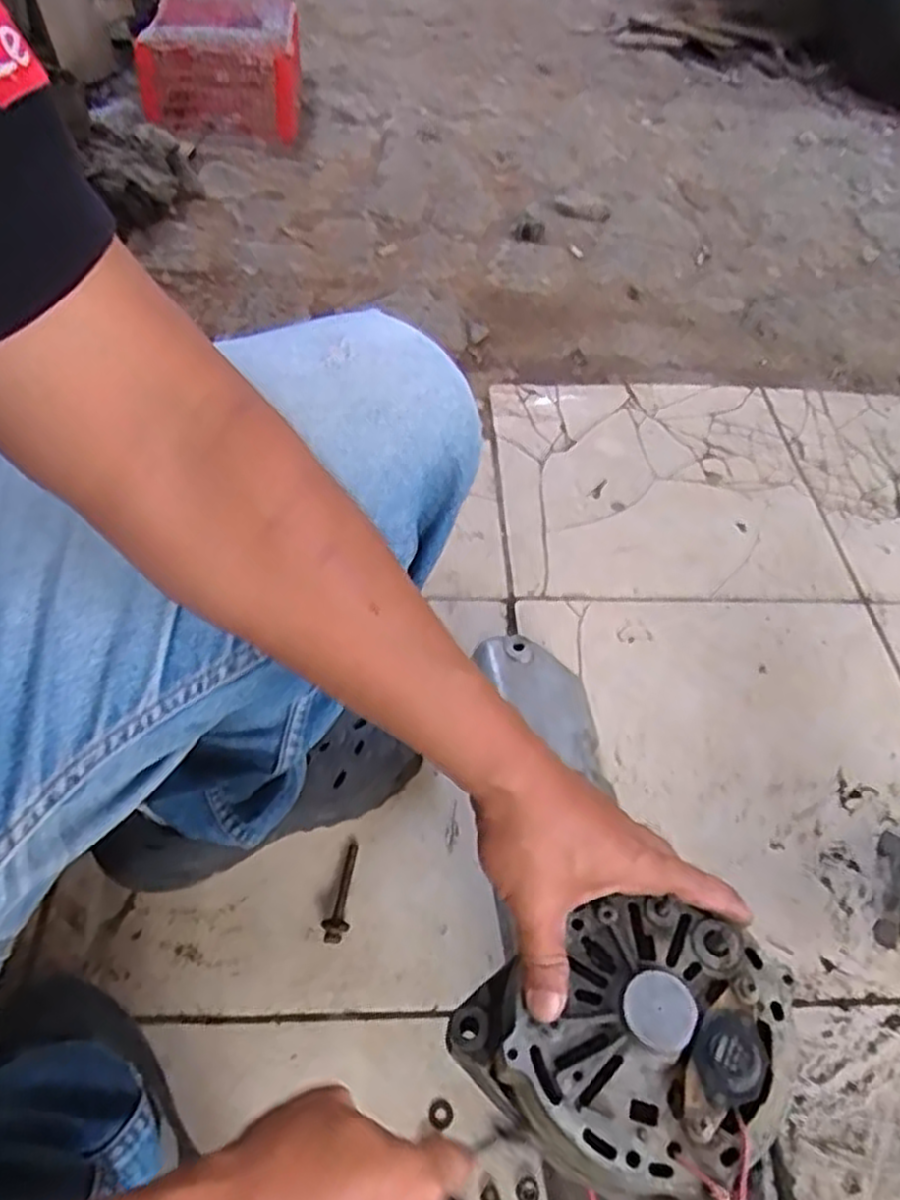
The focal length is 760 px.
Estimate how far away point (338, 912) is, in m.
0.617
